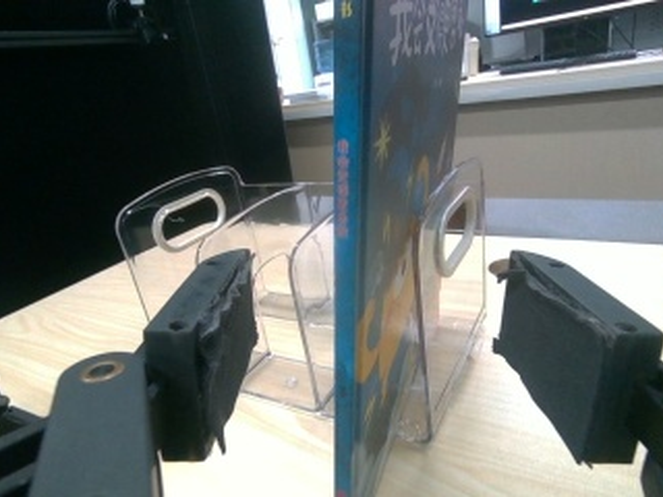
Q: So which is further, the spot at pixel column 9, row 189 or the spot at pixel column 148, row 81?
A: The spot at pixel column 148, row 81.
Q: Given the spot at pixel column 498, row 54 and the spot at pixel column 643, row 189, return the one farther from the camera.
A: The spot at pixel column 498, row 54.
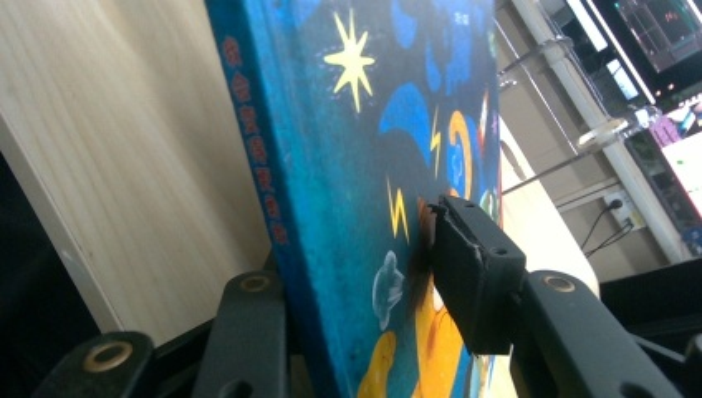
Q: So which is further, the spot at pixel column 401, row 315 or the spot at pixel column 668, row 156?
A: The spot at pixel column 668, row 156.
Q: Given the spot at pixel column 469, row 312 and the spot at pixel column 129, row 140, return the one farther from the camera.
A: The spot at pixel column 129, row 140.
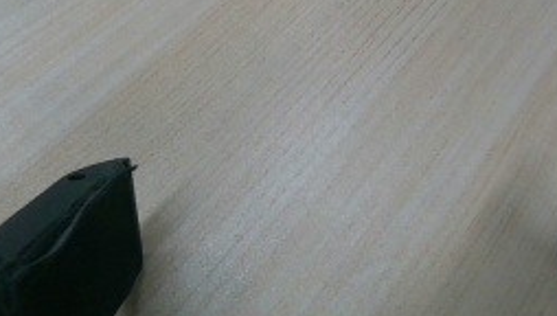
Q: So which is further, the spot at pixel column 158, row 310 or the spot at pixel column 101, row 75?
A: The spot at pixel column 101, row 75.
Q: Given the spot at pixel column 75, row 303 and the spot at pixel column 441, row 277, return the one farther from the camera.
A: The spot at pixel column 441, row 277.
